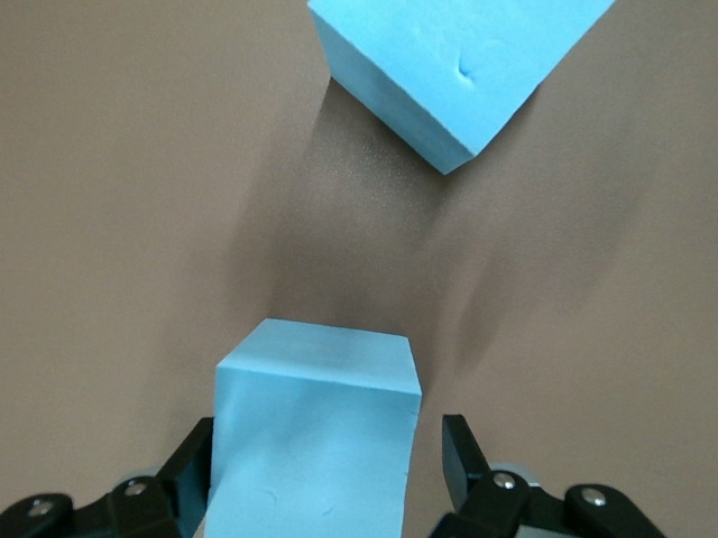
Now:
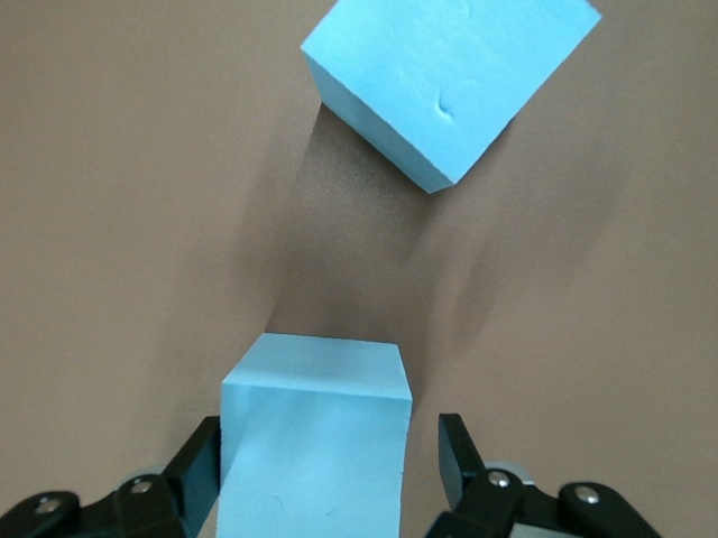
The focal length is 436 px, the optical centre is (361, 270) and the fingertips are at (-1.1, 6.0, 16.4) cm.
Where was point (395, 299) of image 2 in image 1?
[406, 288]
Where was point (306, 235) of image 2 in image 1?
[313, 219]
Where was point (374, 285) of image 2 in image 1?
[384, 272]
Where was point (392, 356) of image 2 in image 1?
[401, 349]
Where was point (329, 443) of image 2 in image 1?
[329, 437]
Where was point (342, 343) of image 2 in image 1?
[349, 332]
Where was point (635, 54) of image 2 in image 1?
[672, 23]
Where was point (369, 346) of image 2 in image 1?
[377, 337]
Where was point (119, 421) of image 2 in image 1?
[115, 421]
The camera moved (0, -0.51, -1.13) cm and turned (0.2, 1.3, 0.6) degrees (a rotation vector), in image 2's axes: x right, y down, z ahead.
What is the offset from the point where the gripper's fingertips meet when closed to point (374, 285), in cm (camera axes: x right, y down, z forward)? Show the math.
Same point in image 1: (384, 272)
Lens distortion: small
With the camera's turn undone = (384, 272) rotated by (-0.2, -1.3, -0.6) degrees = (374, 273)
Parallax in y = 273 − 285 = -12 px
Pixels from centre = 273 − 270 = 3 px
Depth = (focal length × move down − pixels from centre × move ahead) / parallax = (436 × (-0.51) − 3 × (-1.13)) / (-12) = (-222.36 − (-3.39)) / (-12) = -218.97 / (-12) = 18.2 cm
Right of the camera = (x − centre x) × depth / focal length = (374 − 361) × 18.2 / 436 = 0.5 cm
Down from the camera = (y − centre y) × depth / focal length = (285 − 270) × 18.2 / 436 = 0.6 cm
Offset = (right, down, depth) − fingertips = (0.5, 0.6, 18.2) − (-1.1, 6.0, 16.4) = (1.6, -5.4, 1.8) cm
Between the fingers? no
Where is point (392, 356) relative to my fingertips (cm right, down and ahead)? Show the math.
Same point in image 1: (401, 349)
Lens distortion: small
With the camera's turn undone = (401, 349) rotated by (-0.2, -1.3, -0.6) degrees = (392, 350)
Parallax in y = 350 − 356 = -6 px, too small to triangulate
Depth ≈ 17.3 cm
Right of the camera = (x − centre x) × depth / focal length = (392 − 361) × 17.3 / 436 = 1.2 cm
Down from the camera = (y − centre y) × depth / focal length = (356 − 270) × 17.3 / 436 = 3.4 cm
Offset = (right, down, depth) − fingertips = (1.2, 3.4, 17.3) − (-1.1, 6.0, 16.4) = (2.3, -2.6, 0.9) cm
Between the fingers? no
